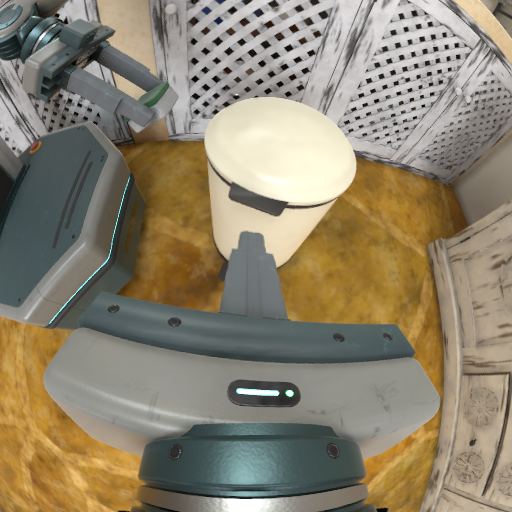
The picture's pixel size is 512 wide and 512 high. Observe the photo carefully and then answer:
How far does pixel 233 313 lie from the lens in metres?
0.093

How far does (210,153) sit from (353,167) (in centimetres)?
21.6

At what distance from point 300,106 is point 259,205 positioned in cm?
21.9

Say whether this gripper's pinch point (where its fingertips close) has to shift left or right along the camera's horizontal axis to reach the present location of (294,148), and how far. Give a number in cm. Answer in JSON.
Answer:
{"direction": "right", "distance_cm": 5.7}

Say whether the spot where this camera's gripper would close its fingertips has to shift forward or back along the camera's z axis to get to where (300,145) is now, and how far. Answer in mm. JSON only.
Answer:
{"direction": "forward", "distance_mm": 65}

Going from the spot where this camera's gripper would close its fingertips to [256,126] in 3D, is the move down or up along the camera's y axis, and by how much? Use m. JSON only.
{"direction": "up", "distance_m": 0.170}

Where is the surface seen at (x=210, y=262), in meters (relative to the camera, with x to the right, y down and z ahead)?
(-0.125, 0.018, 0.602)

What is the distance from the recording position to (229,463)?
0.089ft

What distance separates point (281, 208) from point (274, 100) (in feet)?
0.712

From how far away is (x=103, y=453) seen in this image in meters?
0.353

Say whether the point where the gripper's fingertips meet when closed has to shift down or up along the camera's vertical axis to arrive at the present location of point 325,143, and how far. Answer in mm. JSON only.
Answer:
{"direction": "up", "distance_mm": 153}

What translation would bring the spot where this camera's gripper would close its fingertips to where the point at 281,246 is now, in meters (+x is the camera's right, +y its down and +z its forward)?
(0.055, -0.007, 0.221)

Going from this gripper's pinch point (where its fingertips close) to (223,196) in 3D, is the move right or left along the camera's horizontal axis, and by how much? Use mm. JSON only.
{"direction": "left", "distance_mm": 45}

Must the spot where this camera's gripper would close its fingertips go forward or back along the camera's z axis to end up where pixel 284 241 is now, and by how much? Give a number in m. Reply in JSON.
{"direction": "forward", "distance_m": 0.198}

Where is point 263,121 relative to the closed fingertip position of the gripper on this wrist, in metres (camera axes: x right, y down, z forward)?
(0.016, -0.182, 0.072)

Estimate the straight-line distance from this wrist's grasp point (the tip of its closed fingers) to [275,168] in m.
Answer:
0.117

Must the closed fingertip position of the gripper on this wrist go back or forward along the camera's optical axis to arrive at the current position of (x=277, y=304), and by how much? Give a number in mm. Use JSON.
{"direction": "back", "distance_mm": 102}

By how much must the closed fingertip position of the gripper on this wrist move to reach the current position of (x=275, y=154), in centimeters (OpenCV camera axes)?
(3.0, -12.0, 5.9)

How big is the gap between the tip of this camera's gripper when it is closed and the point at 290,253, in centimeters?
31.6

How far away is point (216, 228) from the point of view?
483 mm
